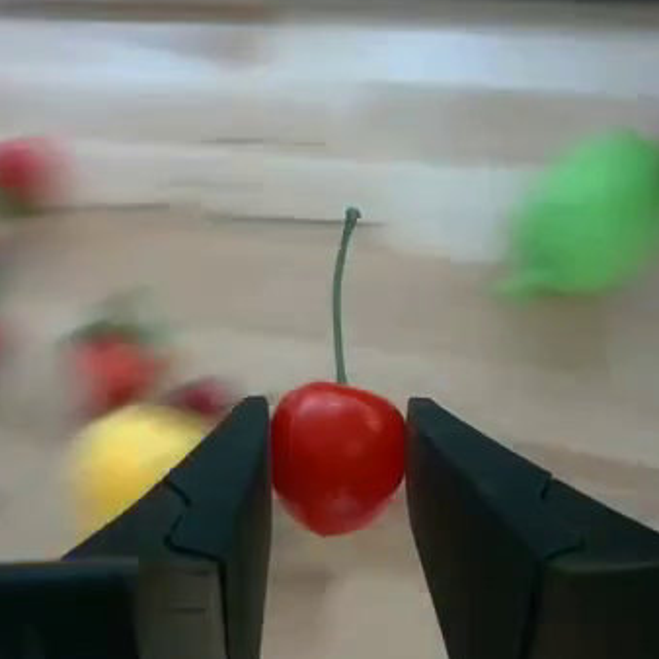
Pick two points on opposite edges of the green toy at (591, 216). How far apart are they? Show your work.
Actual size ≈ 5.8 cm
Edge pixels: (591, 139), (591, 293)
Size in the image = 293 - 139 = 154 px
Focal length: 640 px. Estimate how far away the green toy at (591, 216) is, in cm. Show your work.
Distance = focal length × actual size / size in the image = 640 × 5.8 / 154 = 24.1 cm
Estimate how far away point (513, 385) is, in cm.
25.2
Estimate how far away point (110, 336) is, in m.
0.26
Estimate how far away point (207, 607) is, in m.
0.05
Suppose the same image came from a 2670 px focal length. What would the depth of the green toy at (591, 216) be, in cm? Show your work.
Distance = focal length × actual size / size in the image = 2670 × 5.8 / 154 = 100.6 cm
